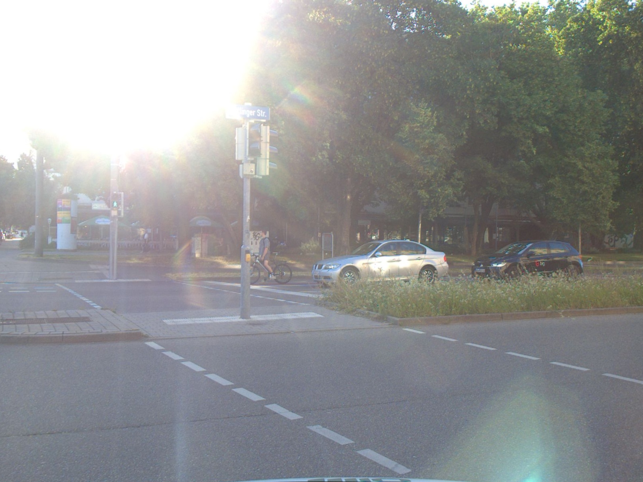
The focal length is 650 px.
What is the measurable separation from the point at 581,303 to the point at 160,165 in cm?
2139

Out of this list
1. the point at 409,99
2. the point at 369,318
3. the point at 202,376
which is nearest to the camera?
the point at 202,376

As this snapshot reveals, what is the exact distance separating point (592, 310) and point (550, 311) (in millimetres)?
1065

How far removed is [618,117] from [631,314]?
33927mm

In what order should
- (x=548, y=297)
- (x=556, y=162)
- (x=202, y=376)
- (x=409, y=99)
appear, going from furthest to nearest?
(x=556, y=162)
(x=409, y=99)
(x=548, y=297)
(x=202, y=376)

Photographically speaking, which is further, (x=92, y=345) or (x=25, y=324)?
(x=25, y=324)

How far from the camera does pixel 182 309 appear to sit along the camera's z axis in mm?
12462

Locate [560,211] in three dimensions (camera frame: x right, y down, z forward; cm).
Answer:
(1273, -148, 3442)

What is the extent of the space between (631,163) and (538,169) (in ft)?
41.7

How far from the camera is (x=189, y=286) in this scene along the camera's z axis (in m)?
20.8

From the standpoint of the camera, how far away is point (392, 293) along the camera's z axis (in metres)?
11.3

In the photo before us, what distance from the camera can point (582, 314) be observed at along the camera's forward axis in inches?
471

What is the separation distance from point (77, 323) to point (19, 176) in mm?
60474

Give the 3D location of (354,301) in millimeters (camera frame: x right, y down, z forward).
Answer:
(612, 1072, 12159)

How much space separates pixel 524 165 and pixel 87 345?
96.6 ft

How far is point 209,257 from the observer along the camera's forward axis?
34688 millimetres

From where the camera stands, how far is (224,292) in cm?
1782

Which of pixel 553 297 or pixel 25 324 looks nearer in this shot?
pixel 25 324

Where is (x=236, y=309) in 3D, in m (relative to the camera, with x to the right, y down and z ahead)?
(-1.62, 1.23, 12.32)

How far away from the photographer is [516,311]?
37.7 feet

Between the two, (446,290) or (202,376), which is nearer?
(202,376)

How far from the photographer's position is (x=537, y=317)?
11510 mm

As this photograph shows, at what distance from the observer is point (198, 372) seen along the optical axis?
7.01 metres
